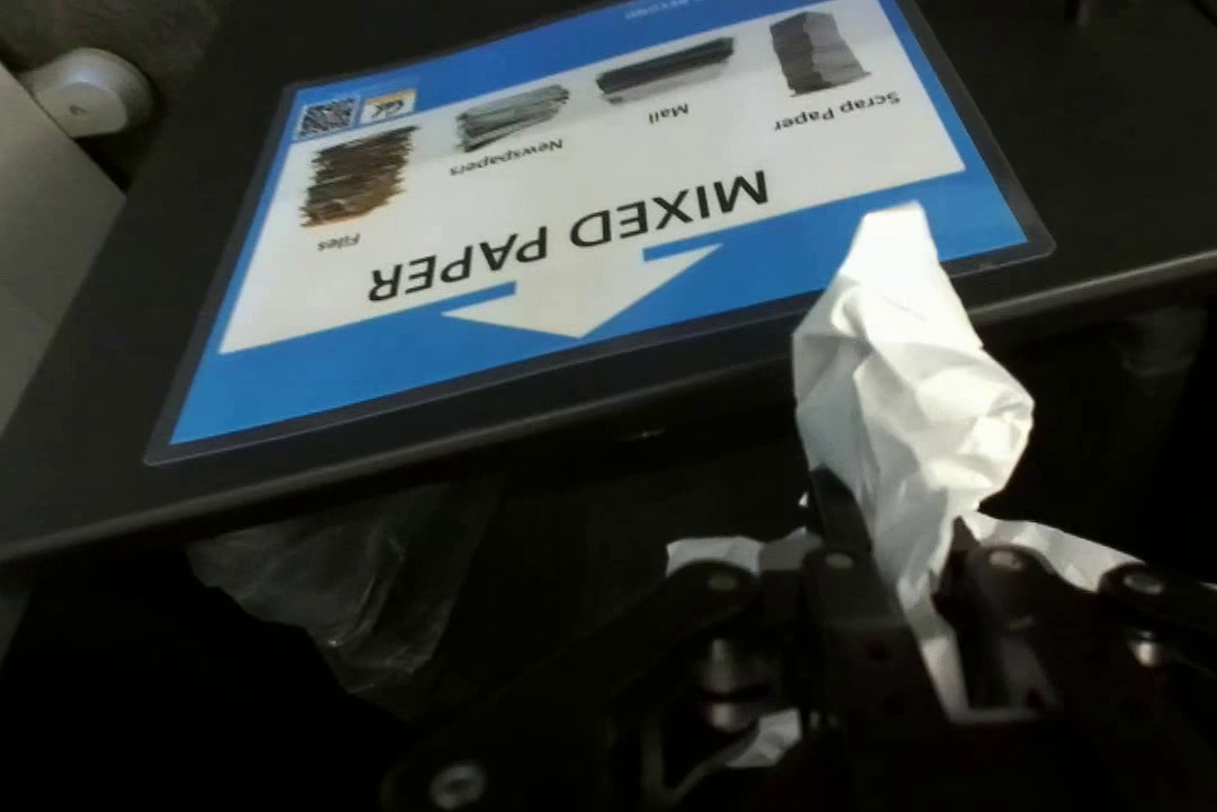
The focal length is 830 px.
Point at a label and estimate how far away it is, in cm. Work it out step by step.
Position in the image: (548, 193)
Edge pixels: (229, 278), (945, 92)
Size in the image = sqrt((945 - 229)^2 + (278 - 92)^2) = 740 px
Actual size: about 27.9 cm
Depth = focal length * actual size / size in the image = 830 * 27.9 / 740 = 31.3 cm
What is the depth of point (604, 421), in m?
0.25
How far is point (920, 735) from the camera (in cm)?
8.3
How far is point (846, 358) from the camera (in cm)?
15.4
